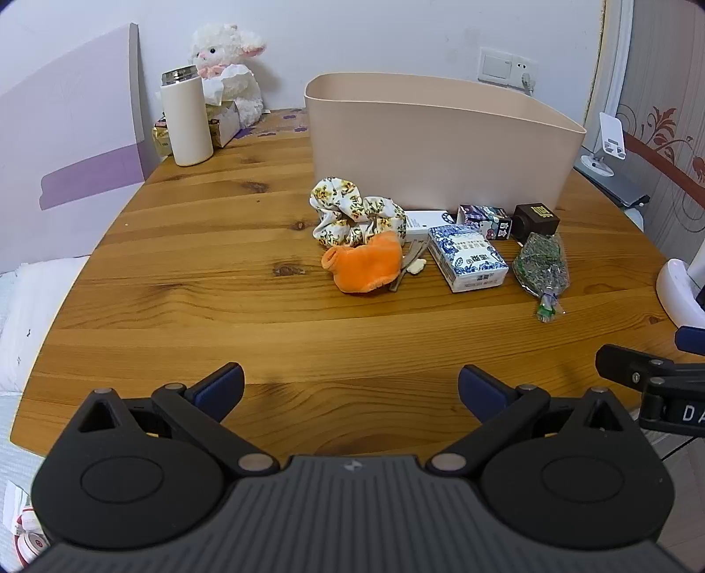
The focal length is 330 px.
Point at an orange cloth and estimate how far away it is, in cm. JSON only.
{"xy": [366, 265], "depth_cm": 22.9}
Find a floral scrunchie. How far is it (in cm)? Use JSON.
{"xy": [353, 216], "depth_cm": 26.6}
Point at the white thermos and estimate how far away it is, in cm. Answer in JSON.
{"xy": [185, 119], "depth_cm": 38.3}
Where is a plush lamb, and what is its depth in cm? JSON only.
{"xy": [229, 71], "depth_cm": 47.2}
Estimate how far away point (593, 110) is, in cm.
67.6
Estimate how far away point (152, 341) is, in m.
0.21
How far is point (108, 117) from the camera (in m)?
0.49
